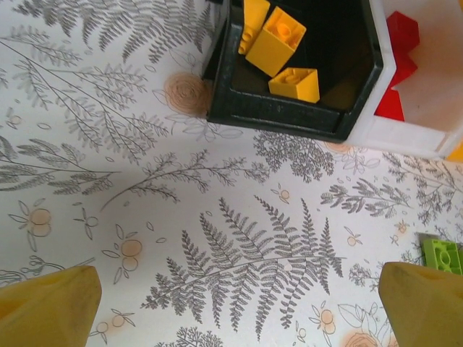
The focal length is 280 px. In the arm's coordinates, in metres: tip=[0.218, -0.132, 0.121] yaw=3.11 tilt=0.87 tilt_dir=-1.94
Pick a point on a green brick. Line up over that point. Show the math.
Green brick: pixel (443, 254)
Where the gripper would land: (179, 277)
Offset right in the picture ≈ 0.248 m
Offset up in the picture ≈ 0.017 m
Picture right, in the arm's axes = (cos(yaw), sin(yaw)) = (cos(3.11), sin(3.11)) = (-1.000, 0.032)
Picture up, in the arm's axes = (-sin(yaw), cos(yaw)) = (-0.032, -1.000)
Move = offset right * picture right + offset up * picture up = 0.248 * (-1.000, 0.032) + 0.017 * (-0.032, -1.000) = (-0.249, -0.009) m
New position = tip + move = (0.218, -0.132) + (-0.249, -0.009) = (-0.031, -0.141) m
Length of the move = sqrt((-0.249)^2 + (-0.009)^2) = 0.249 m
Already lined up (within 0.02 m)? 0.249 >= 0.02, so no
